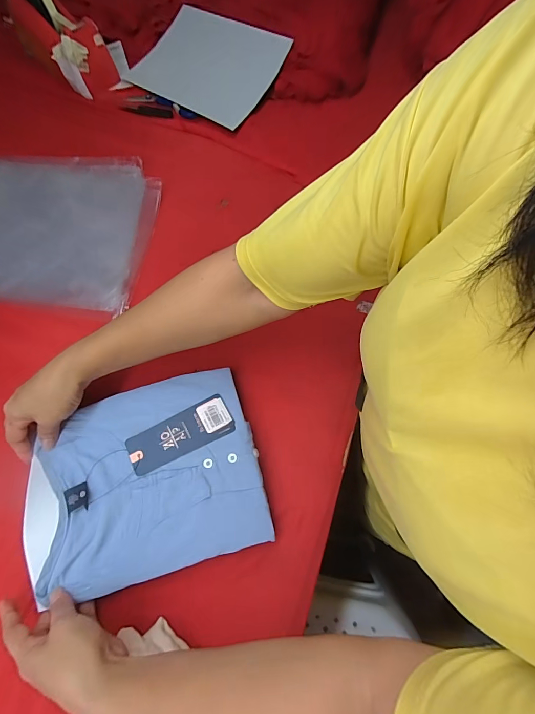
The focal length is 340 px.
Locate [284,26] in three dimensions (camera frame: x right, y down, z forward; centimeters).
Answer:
(3.1, -59.1, 61.3)

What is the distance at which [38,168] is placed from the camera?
0.55 m

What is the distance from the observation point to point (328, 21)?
1.970ft

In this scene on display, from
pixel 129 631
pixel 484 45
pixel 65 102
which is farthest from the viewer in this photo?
pixel 65 102

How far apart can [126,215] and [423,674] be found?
609 mm

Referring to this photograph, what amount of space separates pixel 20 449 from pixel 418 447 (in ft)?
1.38

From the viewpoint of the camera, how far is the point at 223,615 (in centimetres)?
36.0

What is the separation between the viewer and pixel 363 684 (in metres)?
0.22

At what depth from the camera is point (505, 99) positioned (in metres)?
0.16

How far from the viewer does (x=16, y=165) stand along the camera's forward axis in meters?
0.55

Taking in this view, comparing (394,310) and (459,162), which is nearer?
(459,162)

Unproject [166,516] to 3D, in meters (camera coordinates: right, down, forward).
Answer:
(-0.109, 0.173, 0.372)

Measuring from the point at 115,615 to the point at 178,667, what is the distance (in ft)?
0.43

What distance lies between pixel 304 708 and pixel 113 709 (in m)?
0.14

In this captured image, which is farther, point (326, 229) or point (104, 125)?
point (104, 125)

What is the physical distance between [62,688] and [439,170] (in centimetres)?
45.0

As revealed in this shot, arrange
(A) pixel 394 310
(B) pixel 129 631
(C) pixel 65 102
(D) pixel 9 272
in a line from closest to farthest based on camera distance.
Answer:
(A) pixel 394 310, (B) pixel 129 631, (D) pixel 9 272, (C) pixel 65 102

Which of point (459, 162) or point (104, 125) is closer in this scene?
point (459, 162)

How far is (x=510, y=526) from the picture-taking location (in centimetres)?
17.1

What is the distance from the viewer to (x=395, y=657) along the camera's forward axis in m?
0.23

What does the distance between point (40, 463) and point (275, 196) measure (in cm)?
50.4

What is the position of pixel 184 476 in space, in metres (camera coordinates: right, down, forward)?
(-0.093, 0.133, 0.383)

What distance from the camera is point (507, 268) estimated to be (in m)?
0.15
